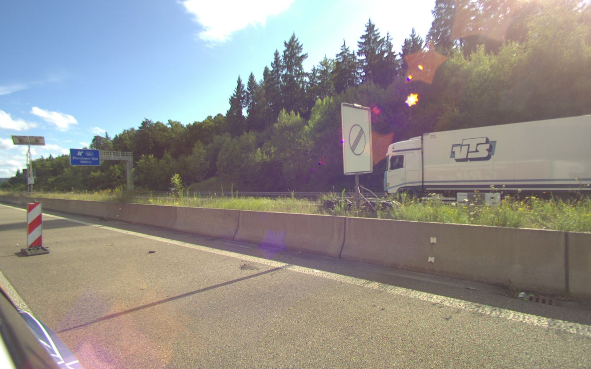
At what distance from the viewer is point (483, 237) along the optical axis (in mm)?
4782

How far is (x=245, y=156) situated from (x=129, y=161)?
37318 millimetres

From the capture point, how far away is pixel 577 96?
19176mm

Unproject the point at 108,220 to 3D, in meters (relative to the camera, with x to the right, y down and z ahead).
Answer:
(-8.83, 1.73, 14.88)

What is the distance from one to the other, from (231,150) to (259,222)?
41307 mm

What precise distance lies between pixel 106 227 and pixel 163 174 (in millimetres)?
48002

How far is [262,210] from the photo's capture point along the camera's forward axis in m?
8.51

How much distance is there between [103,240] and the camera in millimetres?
8918

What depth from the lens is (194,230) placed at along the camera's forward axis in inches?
391

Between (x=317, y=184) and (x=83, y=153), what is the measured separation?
157 feet

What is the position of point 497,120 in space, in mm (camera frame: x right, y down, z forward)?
(15734, -4655, 23333)

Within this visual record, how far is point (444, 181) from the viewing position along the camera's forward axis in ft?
51.4

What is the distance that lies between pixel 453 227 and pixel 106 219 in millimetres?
15223

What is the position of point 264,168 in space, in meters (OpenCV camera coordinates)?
(-3.40, -1.85, 39.41)

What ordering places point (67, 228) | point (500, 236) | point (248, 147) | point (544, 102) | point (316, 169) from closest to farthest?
1. point (500, 236)
2. point (67, 228)
3. point (544, 102)
4. point (316, 169)
5. point (248, 147)

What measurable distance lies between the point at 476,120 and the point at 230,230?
21126mm

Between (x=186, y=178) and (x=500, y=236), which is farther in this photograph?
(x=186, y=178)

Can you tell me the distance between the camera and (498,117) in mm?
23194

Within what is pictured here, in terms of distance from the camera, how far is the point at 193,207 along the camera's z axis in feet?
36.4

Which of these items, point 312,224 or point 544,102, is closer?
point 312,224

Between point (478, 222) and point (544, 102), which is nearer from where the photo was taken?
point (478, 222)

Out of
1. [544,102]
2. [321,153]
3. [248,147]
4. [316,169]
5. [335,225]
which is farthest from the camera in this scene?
[248,147]

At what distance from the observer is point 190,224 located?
10.3 metres
